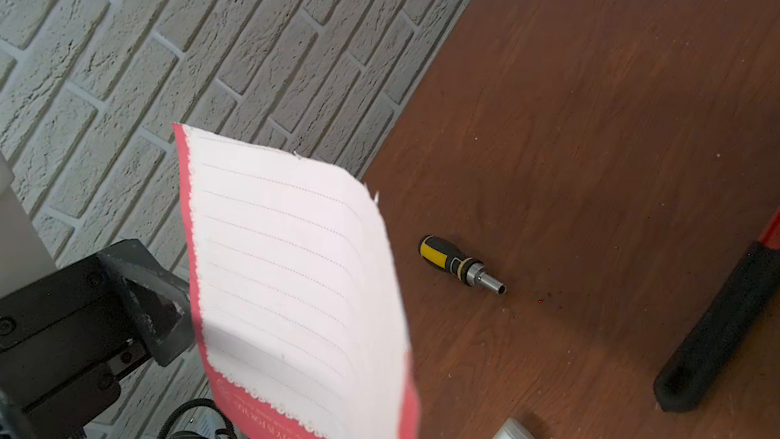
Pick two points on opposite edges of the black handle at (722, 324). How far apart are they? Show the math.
Real size ≈ 10.9 cm
Opposite edges: (664, 410), (775, 248)
Apparent size = √((775 − 664)² + (410 − 248)²) = 196 px
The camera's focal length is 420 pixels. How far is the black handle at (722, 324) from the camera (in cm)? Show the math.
Distance from the camera = focal length × real size ÷ apparent size = 420 × 10.9 ÷ 196 = 23.4 cm
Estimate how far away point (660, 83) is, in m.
0.371
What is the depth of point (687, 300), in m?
0.281
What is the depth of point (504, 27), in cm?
58.8
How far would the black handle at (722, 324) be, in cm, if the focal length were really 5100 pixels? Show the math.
Distance from the camera = focal length × real size ÷ apparent size = 5100 × 10.9 ÷ 196 = 283.6 cm
